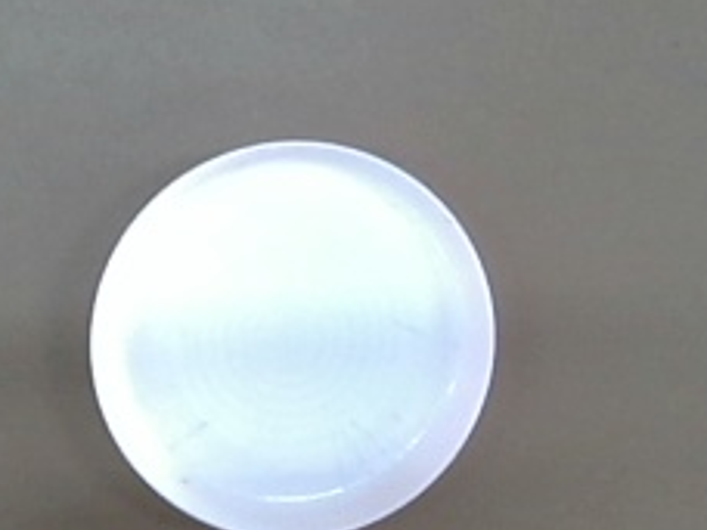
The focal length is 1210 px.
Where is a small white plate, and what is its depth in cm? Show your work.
Location: (293, 333)
Endpoints: (91, 340), (494, 340)
Size in the image = 494 - 91 = 403 px
Physical size ~ 18.6 cm
Depth = focal length * physical size / size in the image = 1210 * 18.6 / 403 = 55.8 cm
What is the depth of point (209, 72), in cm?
54.3
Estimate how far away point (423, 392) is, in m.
0.572
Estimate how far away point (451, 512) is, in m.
0.585
